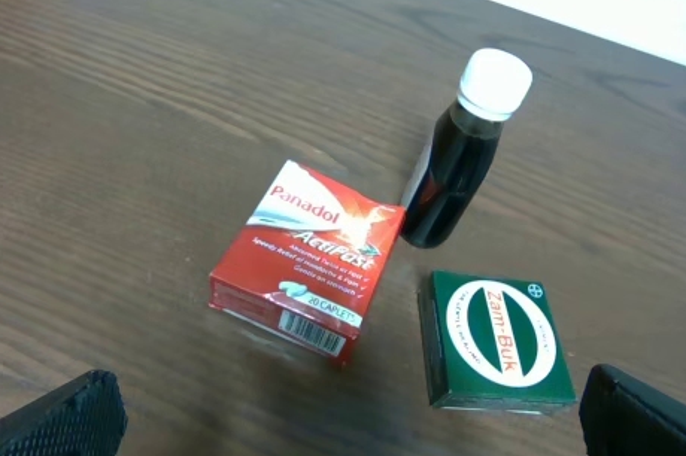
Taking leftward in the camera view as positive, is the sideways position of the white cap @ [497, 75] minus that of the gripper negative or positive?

Negative.

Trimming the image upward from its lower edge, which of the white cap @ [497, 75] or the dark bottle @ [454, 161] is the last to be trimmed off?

The white cap.

